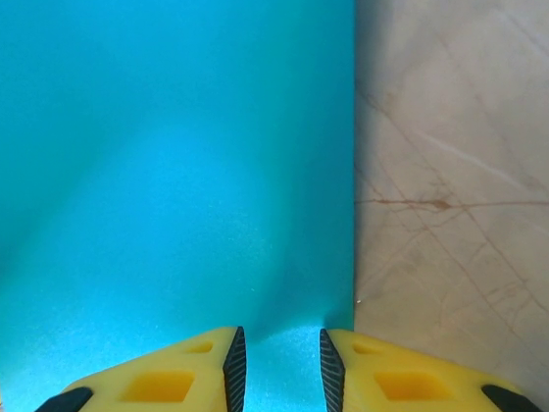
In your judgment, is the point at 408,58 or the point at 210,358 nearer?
the point at 408,58

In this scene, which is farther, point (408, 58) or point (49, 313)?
point (49, 313)

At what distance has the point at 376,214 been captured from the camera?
0.066 metres

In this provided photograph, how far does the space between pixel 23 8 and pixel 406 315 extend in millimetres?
99

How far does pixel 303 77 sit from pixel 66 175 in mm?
65

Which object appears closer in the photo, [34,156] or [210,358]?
[210,358]

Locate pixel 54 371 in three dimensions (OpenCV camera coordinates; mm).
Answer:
(-64, 48, 113)

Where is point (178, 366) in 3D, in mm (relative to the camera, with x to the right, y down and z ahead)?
(-17, 29, 70)

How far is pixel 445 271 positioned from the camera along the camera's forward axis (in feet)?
0.204

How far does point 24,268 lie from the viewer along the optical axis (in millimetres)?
105

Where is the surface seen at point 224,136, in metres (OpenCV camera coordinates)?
(-0.009, -0.013, 0.072)

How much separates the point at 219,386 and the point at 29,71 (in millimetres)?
79

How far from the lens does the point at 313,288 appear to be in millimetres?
80

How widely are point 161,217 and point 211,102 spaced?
31mm

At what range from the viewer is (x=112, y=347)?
0.107 meters

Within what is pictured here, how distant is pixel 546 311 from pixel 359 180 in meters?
0.033

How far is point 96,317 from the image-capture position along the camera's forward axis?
10.5 centimetres

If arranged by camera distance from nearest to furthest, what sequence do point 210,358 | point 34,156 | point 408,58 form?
point 408,58 → point 210,358 → point 34,156

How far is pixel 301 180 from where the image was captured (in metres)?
0.069

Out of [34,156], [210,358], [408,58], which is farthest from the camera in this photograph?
[34,156]

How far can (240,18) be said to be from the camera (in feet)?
0.201

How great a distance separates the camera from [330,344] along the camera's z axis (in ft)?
0.264
